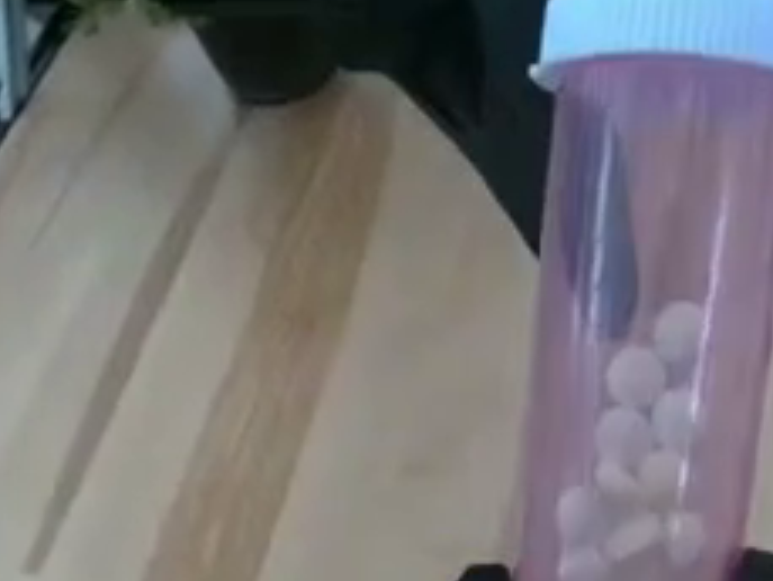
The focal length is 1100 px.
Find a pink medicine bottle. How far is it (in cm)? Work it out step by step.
Location: (683, 59)
Endpoints: (533, 348), (763, 388)
Size in pixels = sqrt((763 - 533)**2 + (388 - 348)**2) = 233 px
Actual size ~ 2.3 cm
Distance from the camera = focal length * actual size / size in pixels = 1100 * 2.3 / 233 = 10.9 cm
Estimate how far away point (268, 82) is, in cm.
56.6
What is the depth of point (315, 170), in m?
0.542
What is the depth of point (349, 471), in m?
0.430
